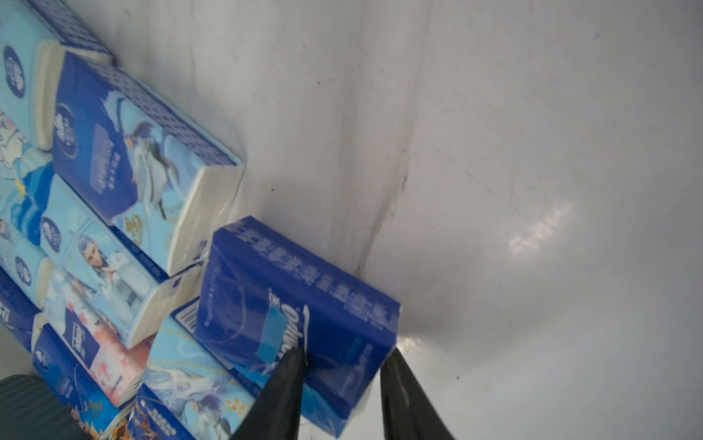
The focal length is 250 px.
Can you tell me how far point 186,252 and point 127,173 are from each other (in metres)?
0.036

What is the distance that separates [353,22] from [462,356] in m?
0.119

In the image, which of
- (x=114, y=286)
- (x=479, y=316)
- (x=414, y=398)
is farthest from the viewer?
(x=114, y=286)

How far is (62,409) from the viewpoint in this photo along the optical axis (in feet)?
0.676

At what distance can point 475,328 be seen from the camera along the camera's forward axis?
0.301ft

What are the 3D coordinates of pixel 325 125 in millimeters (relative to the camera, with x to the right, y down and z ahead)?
(-6, -33, 92)

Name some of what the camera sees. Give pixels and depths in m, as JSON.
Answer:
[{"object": "dark blue packet", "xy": [296, 304], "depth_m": 0.083}]

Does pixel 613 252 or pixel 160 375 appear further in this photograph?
pixel 160 375

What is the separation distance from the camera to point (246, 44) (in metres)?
0.095

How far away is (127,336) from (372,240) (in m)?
0.128

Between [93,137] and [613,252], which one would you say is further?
[93,137]

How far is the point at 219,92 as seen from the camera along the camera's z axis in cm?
10.4

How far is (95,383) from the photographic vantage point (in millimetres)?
154

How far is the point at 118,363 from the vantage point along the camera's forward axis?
13.2 centimetres

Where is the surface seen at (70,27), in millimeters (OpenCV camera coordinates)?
(-119, -79, 108)

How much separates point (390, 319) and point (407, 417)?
0.029 m

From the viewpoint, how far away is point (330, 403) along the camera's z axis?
84 millimetres

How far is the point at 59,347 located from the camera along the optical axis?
0.157 meters
